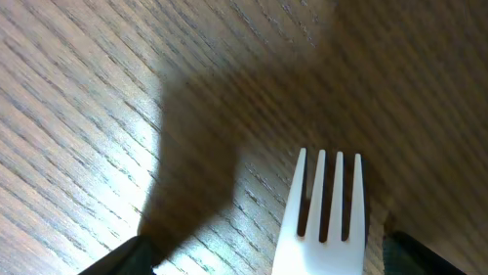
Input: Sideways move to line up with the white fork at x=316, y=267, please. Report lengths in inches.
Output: right: 0.5
